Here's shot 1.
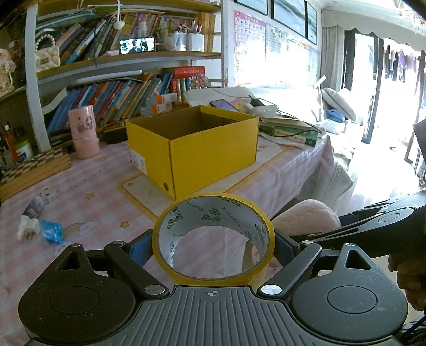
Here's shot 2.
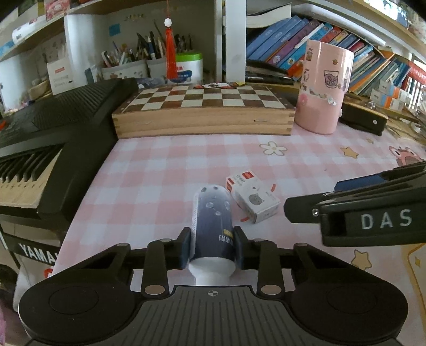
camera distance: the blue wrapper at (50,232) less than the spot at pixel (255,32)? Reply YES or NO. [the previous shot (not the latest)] YES
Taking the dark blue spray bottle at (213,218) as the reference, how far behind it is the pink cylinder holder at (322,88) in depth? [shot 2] 12.3 cm
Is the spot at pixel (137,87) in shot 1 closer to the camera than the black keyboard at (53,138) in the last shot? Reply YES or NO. NO
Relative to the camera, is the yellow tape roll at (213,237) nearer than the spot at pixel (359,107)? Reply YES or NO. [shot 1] YES
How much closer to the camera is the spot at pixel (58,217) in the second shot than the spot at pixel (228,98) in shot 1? 66.1 cm
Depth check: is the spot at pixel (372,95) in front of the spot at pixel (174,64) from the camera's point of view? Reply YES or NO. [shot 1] NO
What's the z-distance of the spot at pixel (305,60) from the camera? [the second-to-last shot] 229.6 cm
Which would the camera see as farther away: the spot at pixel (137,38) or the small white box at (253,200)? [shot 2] the spot at pixel (137,38)
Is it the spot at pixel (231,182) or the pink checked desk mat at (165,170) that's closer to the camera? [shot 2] the spot at pixel (231,182)
